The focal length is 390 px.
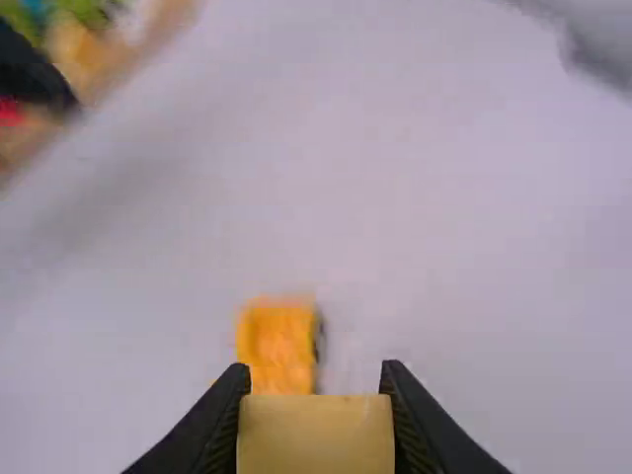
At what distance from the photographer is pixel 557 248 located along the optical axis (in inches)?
10.61

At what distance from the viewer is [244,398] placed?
0.082 metres

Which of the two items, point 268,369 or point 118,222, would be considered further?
point 118,222

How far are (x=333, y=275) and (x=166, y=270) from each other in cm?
14.2

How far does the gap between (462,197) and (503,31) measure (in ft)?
0.542

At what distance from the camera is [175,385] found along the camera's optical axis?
11.49 inches

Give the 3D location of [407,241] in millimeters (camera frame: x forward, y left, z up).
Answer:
(292, -68, 0)

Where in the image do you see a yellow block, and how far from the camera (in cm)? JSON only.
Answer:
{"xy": [317, 434], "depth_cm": 7.7}

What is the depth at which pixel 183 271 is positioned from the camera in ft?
1.056

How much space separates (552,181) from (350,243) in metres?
0.157

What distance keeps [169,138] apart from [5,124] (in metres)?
0.205

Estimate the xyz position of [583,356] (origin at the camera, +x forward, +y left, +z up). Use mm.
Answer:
(245, -170, -74)

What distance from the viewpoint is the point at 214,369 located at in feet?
0.950

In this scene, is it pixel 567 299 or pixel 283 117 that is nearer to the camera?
pixel 567 299

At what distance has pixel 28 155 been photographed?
402 mm

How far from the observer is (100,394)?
0.301 m

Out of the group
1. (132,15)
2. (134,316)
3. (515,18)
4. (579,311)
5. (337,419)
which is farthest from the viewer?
(132,15)

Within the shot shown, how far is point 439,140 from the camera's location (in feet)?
1.029
